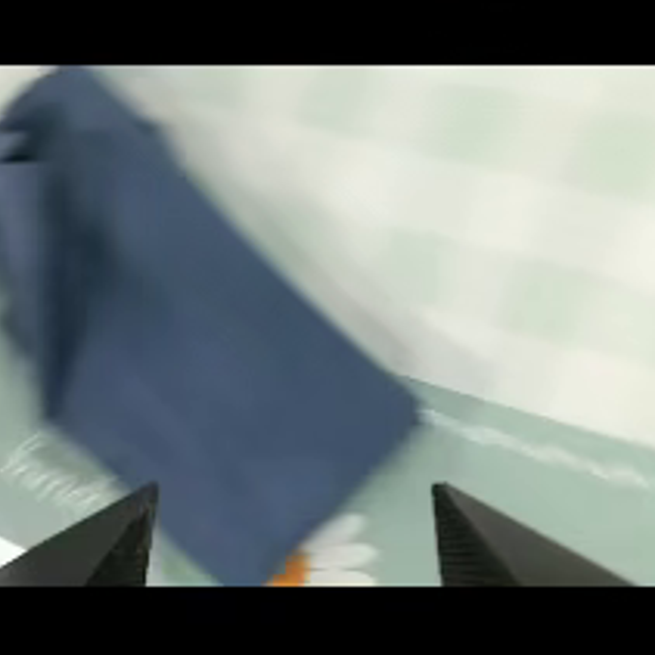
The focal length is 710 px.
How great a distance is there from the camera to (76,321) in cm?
46.8

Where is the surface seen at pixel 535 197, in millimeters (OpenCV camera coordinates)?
(108, -68, 381)

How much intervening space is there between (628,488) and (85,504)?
34.6 centimetres

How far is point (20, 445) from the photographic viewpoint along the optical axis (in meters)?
0.50

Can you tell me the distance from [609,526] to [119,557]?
300 mm

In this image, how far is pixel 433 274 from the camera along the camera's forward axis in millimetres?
402

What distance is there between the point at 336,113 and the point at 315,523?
24.0 centimetres

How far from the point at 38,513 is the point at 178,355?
0.570ft

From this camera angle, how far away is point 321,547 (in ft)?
1.42

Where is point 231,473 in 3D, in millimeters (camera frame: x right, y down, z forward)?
(-60, 91, 435)

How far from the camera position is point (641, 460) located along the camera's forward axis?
1.224 feet

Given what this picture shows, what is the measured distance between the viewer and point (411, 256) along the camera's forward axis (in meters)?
0.41

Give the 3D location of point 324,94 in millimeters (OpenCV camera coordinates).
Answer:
(-2, -133, 416)

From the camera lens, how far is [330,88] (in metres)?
0.41

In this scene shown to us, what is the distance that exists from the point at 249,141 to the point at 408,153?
0.10m

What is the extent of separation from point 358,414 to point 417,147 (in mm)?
153

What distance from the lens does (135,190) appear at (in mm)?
452

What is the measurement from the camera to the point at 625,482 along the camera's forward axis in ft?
1.23
